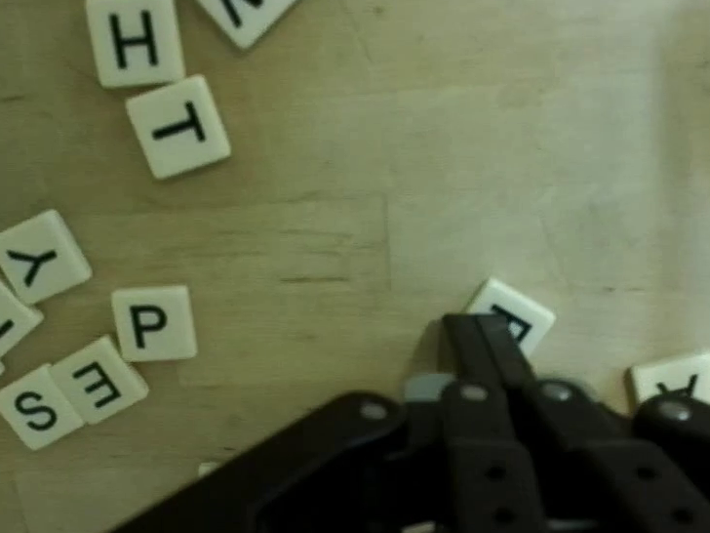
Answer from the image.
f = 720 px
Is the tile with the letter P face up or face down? The P tile is face up.
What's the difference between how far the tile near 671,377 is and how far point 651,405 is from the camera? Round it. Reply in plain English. Compared with point 651,405, the tile near 671,377 is farther from the lens by 5 cm.
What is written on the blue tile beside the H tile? That tile is white, not blue; it shows a T.
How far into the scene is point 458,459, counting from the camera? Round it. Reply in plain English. The depth of point 458,459 is 10 cm.
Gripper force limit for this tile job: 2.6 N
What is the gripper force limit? 2.6 N
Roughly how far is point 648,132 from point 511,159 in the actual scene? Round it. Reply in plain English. Point 648,132 and point 511,159 sit about 3 cm from each other.
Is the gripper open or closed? The gripper looks closed or nearly closed.
